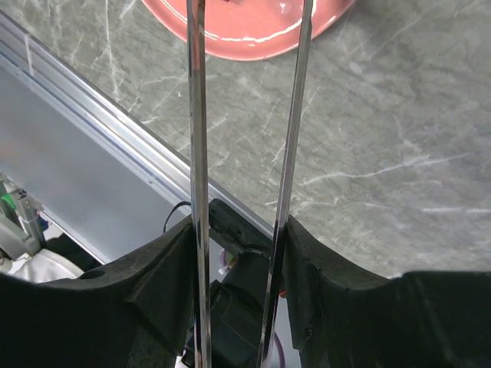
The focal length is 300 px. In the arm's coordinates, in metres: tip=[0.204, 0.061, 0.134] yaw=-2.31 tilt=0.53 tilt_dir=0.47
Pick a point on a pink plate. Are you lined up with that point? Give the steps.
Pink plate: at (244, 30)
Going straight down, the gripper lands at: (323, 115)
Error right in the picture: about -0.063 m
Error up in the picture: about 0.056 m
Picture right, in the arm's axes = (cos(yaw), sin(yaw)) = (cos(-2.31), sin(-2.31)) = (-0.674, -0.739)
Picture up, in the arm's axes = (-sin(yaw), cos(yaw)) = (0.739, -0.674)
Move = error right * picture right + error up * picture up = -0.063 * (-0.674, -0.739) + 0.056 * (0.739, -0.674) = (0.084, 0.009) m
Target = tip + move = (0.204, 0.061) + (0.084, 0.009) = (0.288, 0.070) m
Distance to move = sqrt(0.084^2 + 0.009^2) = 0.084 m
Lined up (within 0.02 m)? 0.084 >= 0.02, so no
